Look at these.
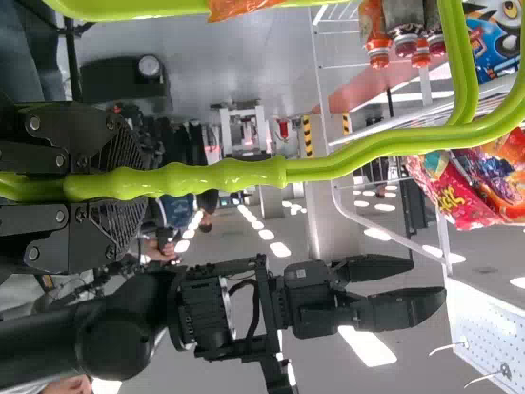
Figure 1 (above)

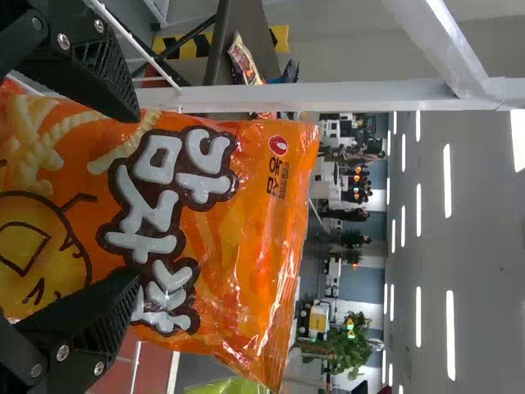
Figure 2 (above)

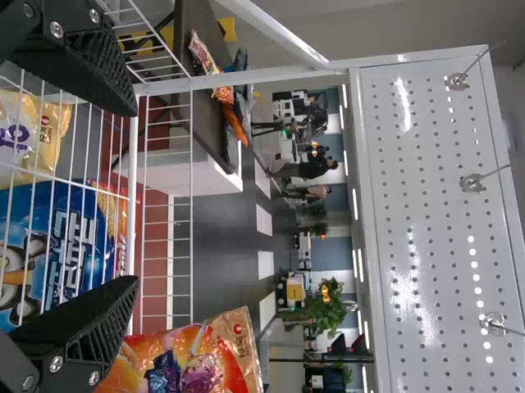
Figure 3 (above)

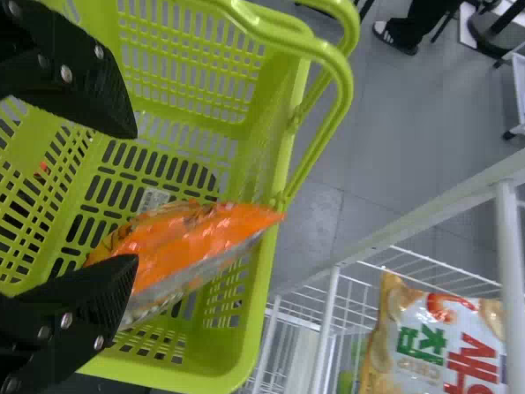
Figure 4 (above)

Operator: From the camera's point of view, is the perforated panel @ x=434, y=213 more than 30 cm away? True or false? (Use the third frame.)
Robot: True.
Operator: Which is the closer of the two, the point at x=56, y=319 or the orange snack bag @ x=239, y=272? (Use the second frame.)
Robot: The point at x=56, y=319.
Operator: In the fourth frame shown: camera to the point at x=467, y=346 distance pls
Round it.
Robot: About 38 cm.
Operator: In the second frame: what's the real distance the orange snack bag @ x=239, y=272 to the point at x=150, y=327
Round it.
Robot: About 6 cm.
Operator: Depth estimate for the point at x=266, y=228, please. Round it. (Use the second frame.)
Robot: About 17 cm.
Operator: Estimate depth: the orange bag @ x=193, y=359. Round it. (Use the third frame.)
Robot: About 39 cm.
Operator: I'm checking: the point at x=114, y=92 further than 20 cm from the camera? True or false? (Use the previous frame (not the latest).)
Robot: False.
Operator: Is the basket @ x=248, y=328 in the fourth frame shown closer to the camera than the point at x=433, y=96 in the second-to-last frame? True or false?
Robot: True.
